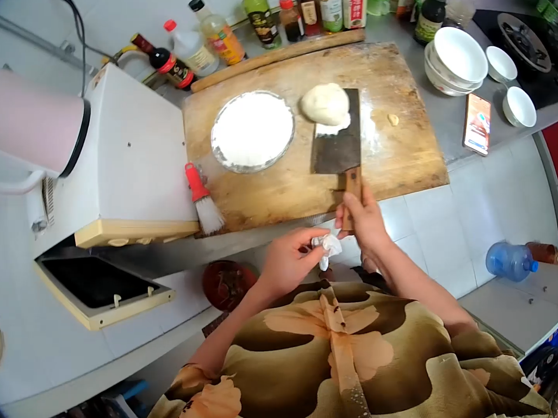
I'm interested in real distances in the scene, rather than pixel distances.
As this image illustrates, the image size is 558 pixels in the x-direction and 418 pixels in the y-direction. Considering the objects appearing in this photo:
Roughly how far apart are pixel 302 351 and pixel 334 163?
1.135 feet

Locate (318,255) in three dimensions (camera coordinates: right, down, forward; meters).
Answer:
(0.060, 0.073, 0.363)

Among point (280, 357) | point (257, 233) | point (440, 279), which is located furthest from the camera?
point (440, 279)

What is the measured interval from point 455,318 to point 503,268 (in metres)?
1.375

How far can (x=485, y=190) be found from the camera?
105.1 centimetres

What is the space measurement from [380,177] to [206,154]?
1.328ft

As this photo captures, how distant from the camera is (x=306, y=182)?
0.493m

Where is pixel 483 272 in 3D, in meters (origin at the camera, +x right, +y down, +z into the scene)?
(1.285, 0.427, 1.066)

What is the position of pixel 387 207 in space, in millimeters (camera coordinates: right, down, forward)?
(580, -5, 1188)

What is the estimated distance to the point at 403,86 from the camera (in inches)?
17.80

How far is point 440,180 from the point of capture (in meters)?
0.428

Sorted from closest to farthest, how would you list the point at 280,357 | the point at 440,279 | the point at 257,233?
1. the point at 280,357
2. the point at 257,233
3. the point at 440,279

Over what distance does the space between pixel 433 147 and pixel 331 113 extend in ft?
0.804

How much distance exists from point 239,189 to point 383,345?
42.8 cm

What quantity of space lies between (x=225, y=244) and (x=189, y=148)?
0.859 ft

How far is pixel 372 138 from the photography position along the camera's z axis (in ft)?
1.523

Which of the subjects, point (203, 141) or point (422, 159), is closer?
point (422, 159)

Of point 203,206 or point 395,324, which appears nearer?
point 395,324

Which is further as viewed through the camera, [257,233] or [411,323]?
[257,233]

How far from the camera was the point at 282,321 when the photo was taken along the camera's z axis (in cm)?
25.7

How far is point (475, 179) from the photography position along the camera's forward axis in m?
1.057

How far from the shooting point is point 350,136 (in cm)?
45.7

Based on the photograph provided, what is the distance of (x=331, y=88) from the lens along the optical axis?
1.422ft
